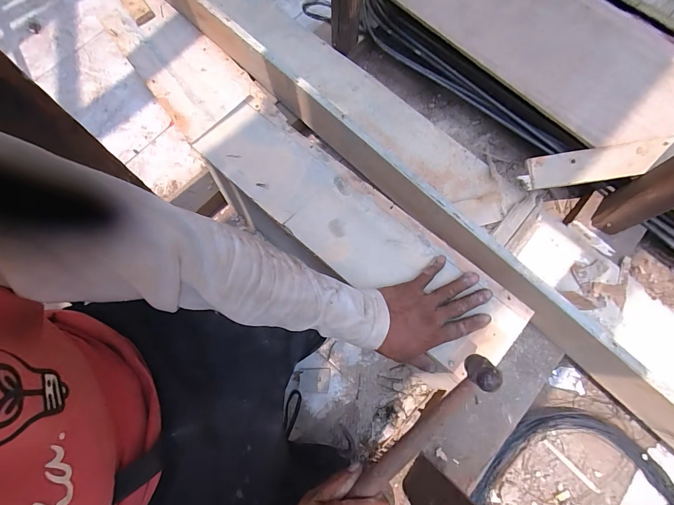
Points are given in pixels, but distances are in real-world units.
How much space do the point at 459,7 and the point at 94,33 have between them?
94.9 cm

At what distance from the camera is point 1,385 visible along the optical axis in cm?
18.4

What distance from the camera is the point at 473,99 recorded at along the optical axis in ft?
2.48

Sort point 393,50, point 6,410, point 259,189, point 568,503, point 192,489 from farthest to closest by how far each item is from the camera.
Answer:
point 393,50
point 568,503
point 259,189
point 192,489
point 6,410

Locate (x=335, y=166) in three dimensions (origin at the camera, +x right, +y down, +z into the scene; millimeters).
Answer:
(-3, -141, 547)

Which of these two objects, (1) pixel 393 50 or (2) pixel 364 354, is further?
(1) pixel 393 50

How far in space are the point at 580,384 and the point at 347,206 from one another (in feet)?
1.85

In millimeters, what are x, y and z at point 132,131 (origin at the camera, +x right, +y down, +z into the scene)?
(-513, -303, 820)

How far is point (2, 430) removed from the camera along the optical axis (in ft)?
0.60

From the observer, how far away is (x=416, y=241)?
50.4cm

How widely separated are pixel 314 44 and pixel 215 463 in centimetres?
87.1

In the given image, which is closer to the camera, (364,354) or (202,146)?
(202,146)

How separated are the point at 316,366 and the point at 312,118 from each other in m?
0.50

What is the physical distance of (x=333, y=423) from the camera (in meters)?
0.64

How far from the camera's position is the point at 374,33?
810 mm

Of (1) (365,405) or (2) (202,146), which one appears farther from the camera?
(1) (365,405)

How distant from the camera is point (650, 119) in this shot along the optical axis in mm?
617

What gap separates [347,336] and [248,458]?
0.649 ft

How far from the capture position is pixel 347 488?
35.7cm

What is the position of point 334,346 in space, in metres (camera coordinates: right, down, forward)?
(-0.005, 0.187, 0.672)

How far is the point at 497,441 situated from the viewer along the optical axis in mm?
566

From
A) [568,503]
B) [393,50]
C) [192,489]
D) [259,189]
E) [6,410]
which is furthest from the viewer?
[393,50]

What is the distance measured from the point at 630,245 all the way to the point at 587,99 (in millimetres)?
289
